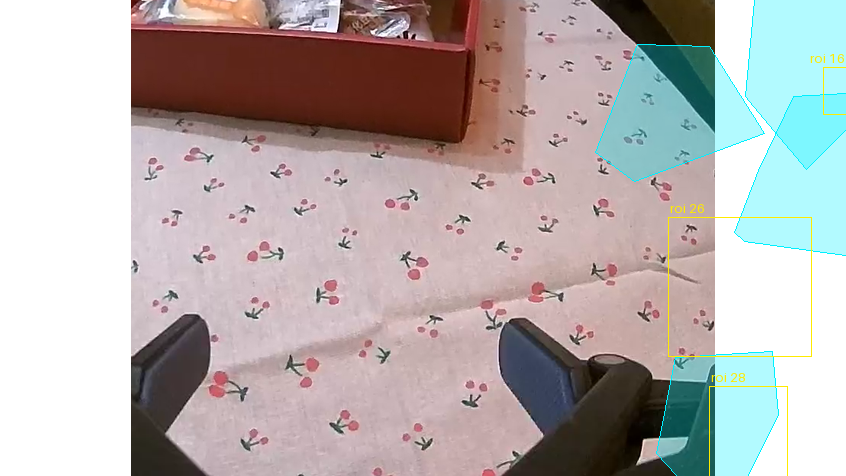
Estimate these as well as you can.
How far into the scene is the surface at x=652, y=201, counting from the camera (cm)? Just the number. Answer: 31.2
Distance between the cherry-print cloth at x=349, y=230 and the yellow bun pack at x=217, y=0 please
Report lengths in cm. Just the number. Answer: 16.6
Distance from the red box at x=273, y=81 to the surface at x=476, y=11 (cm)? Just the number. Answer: 12.2
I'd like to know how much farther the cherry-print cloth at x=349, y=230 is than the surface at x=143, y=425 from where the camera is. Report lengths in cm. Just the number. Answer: 22.8
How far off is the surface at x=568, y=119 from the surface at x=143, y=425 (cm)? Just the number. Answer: 32.5
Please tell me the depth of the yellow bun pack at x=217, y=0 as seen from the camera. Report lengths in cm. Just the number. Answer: 31.2
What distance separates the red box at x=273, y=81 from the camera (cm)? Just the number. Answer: 30.9
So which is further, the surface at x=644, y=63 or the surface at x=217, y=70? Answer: surface at x=644, y=63
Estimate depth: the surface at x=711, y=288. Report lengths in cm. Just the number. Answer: 28.0
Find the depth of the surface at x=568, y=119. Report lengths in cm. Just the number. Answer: 34.8
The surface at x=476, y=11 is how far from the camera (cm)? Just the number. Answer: 29.7
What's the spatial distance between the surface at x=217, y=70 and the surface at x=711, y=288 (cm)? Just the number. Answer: 30.5
